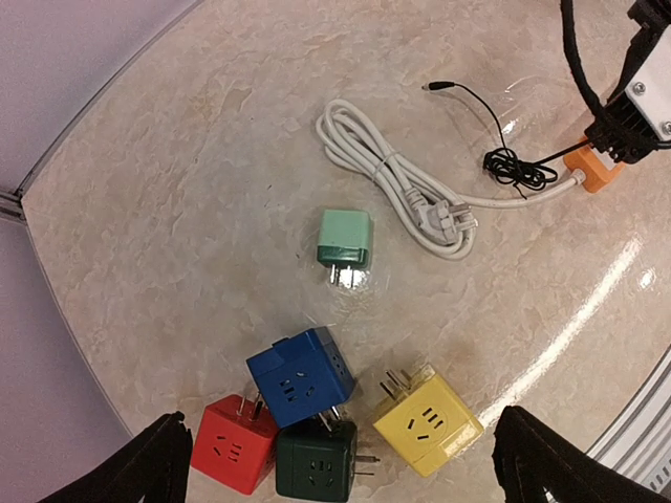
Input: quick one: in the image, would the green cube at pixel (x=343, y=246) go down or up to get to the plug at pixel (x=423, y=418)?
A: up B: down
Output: B
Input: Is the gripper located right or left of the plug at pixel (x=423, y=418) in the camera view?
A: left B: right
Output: A
